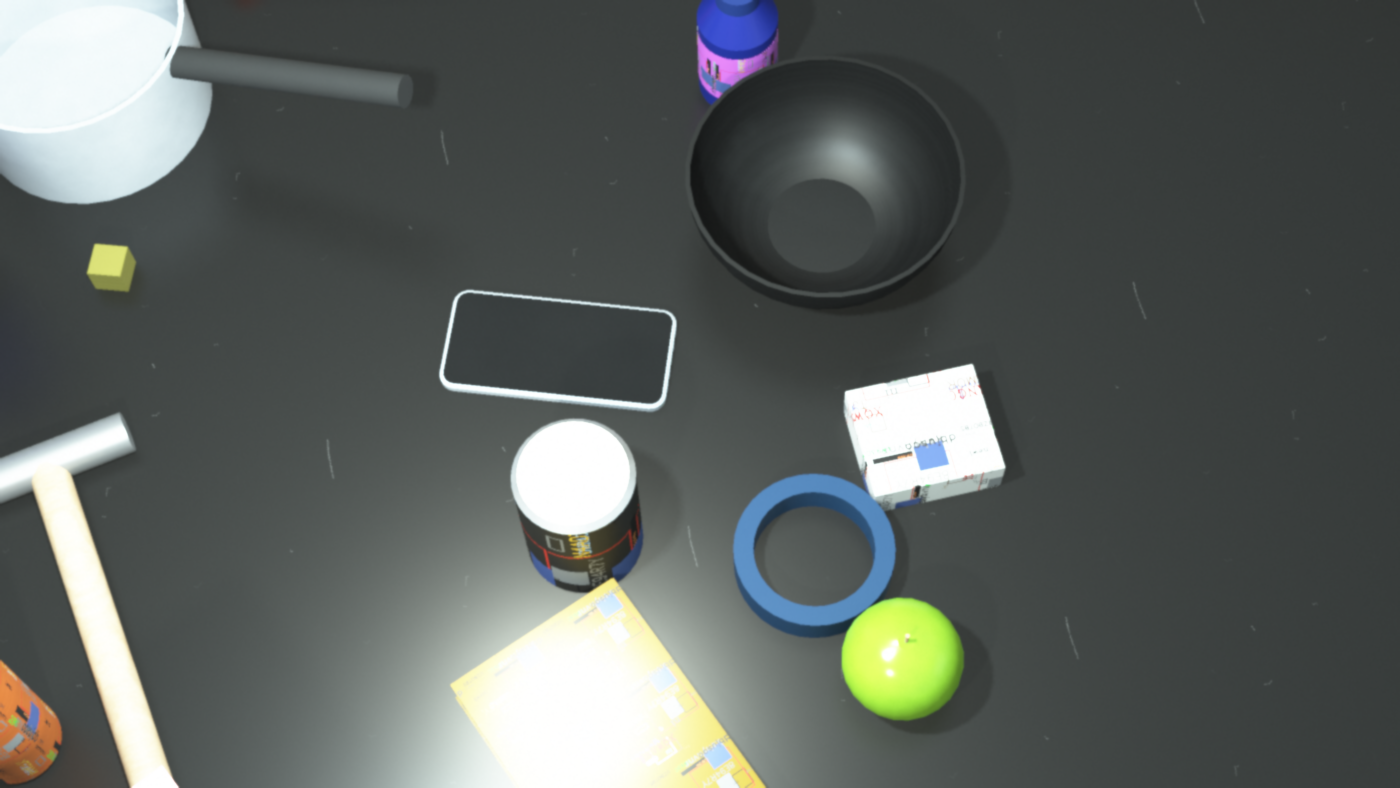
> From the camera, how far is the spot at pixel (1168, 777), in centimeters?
128 cm.
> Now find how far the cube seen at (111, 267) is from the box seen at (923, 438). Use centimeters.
55 cm.
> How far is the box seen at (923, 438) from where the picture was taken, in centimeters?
134 cm.
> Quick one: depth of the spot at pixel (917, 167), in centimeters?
143 cm.
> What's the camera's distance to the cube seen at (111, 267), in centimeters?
141 cm.
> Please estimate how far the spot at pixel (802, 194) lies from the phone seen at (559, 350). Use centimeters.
20 cm.
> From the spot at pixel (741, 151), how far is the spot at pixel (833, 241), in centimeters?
9 cm.
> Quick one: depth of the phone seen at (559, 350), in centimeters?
140 cm.
